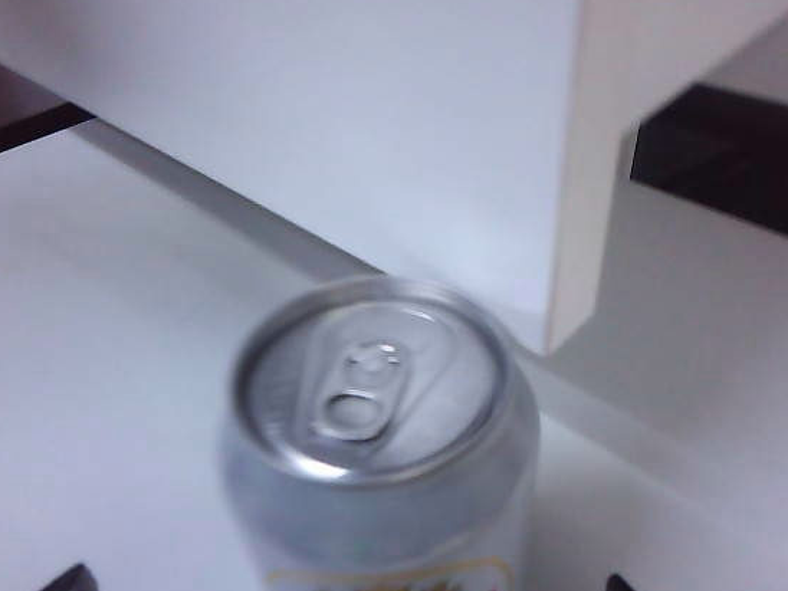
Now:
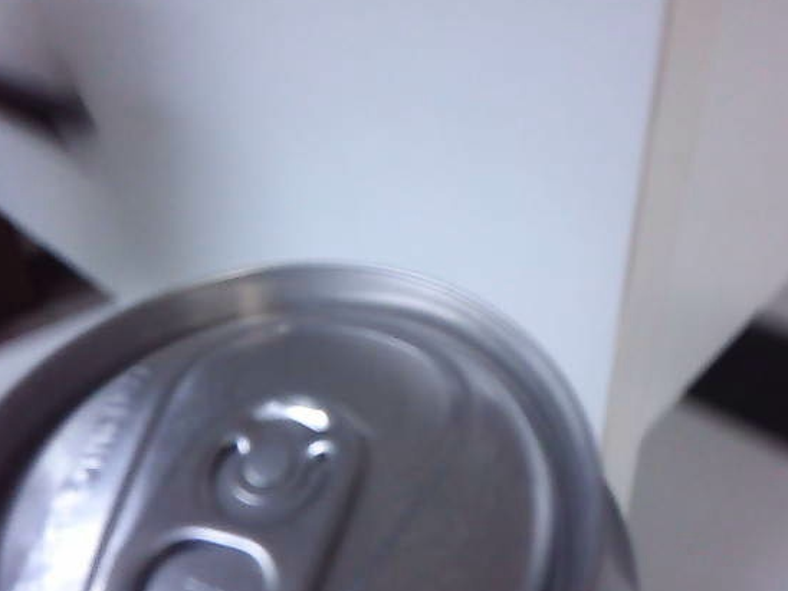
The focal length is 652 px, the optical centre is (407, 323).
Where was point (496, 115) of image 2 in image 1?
out of view
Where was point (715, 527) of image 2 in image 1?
[713, 316]
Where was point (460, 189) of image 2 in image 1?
out of view
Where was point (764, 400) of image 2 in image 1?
[773, 193]
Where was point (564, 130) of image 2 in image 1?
out of view
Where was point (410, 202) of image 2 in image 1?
out of view
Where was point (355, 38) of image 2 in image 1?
out of view
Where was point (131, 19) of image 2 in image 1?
out of view
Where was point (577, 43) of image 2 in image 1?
out of view
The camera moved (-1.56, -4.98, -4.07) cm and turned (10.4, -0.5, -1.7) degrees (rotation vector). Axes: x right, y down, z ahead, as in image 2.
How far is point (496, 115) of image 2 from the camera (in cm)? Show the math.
In image 1: out of view, so can't triangulate
Depth by eye ≈ 12.0 cm
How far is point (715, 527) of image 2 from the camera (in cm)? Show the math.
In image 1: (713, 316)
Lens distortion: small
Corrected for the turn = (713, 316) rotated by (-10.4, 0.5, 1.7) degrees = (723, 445)
Parallax in y = 445 - 527 = -82 px
Pixels from centre = 445 - 323 = 122 px
Depth = (focal length × move down - pixels from centre × move ahead) / parallax = (652 × (-4.98) - 122 × (-4.07)) / (-82) = (-3246.96 - (-496.54)) / (-82) = -2750.42 / (-82) = 33.5 cm
